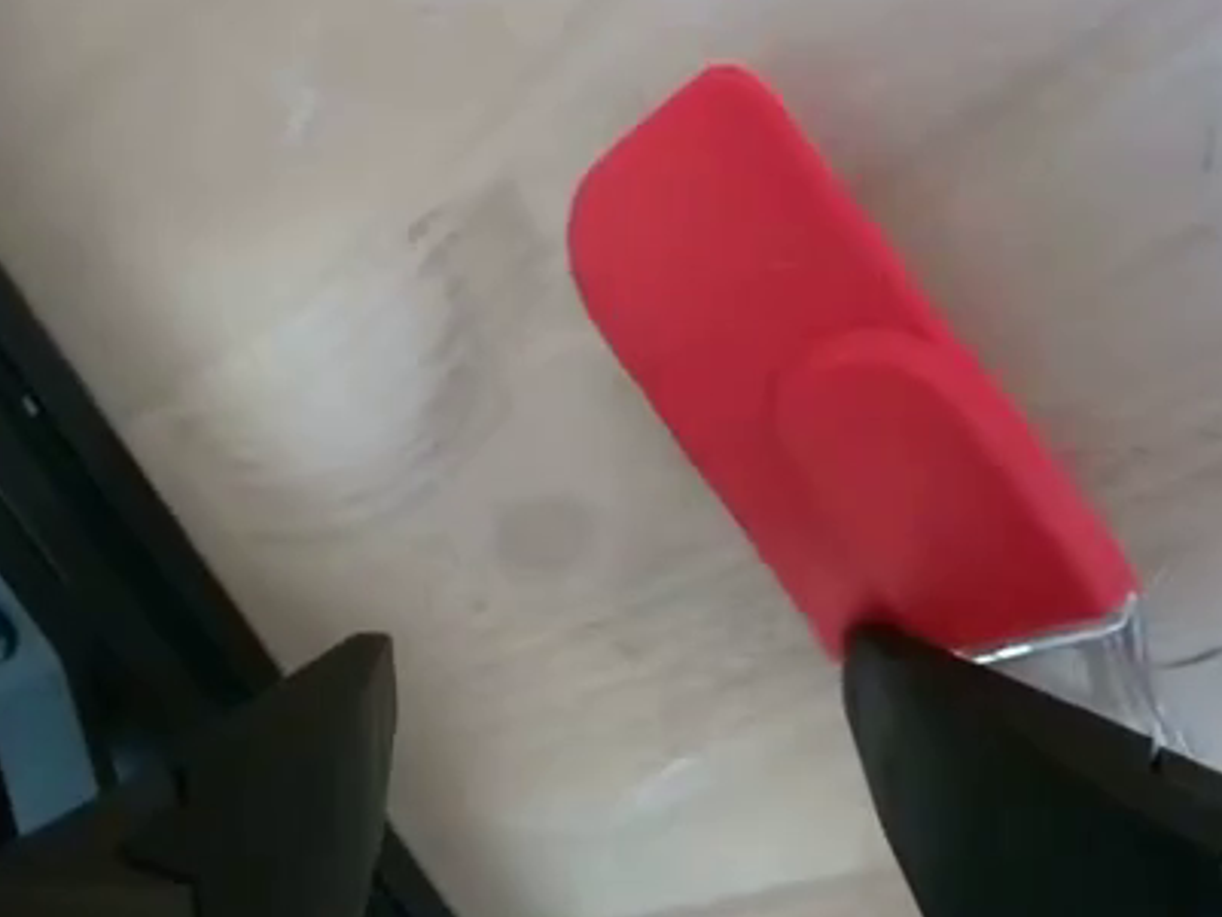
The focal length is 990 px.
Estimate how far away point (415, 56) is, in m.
0.107
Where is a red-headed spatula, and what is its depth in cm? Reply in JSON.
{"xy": [848, 449], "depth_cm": 9.7}
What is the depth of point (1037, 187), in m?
0.094
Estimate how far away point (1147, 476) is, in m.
0.102
